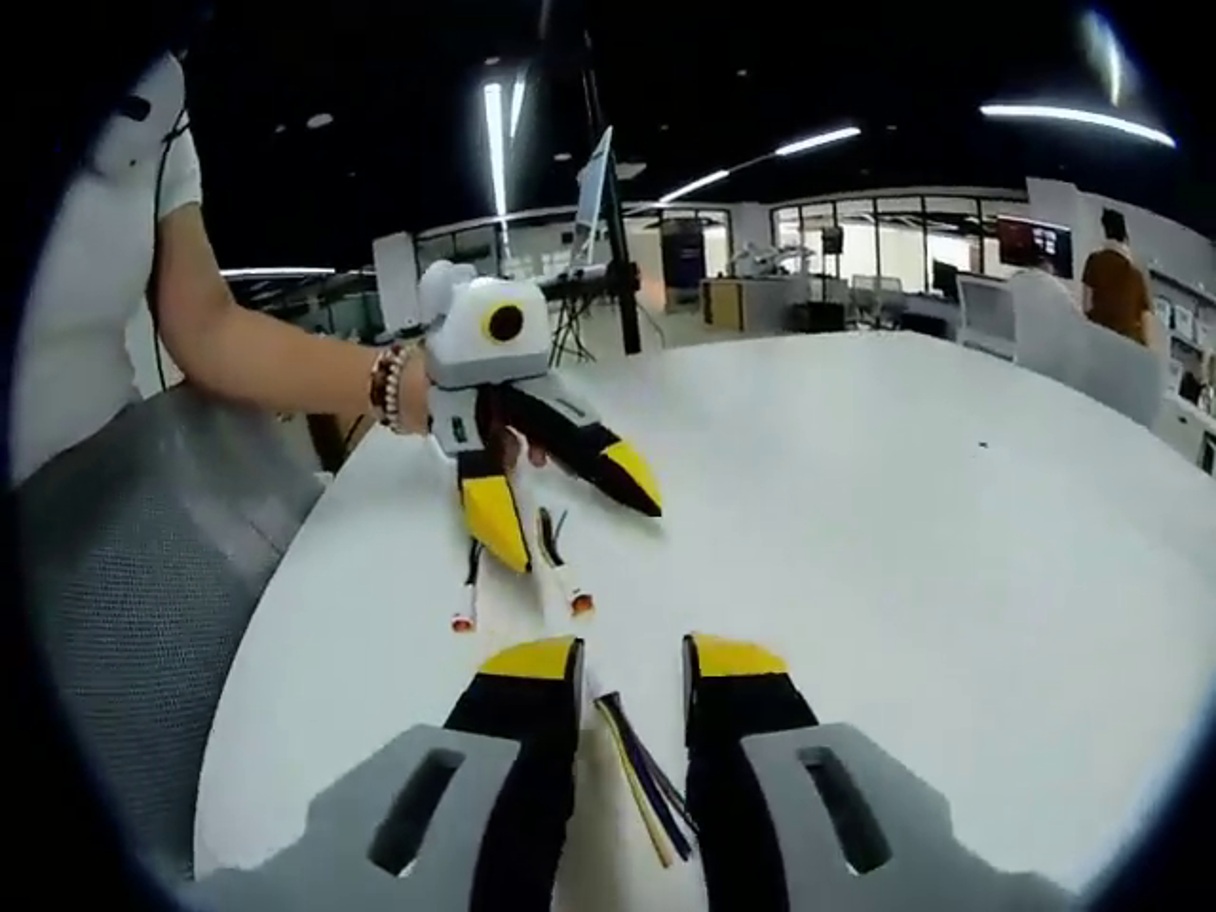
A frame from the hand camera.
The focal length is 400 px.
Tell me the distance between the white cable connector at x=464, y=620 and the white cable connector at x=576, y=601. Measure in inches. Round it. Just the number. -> 2
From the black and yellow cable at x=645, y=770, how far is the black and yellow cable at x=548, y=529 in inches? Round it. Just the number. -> 6
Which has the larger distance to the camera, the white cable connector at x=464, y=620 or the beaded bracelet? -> beaded bracelet
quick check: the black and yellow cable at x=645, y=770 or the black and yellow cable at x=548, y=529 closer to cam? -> black and yellow cable at x=645, y=770
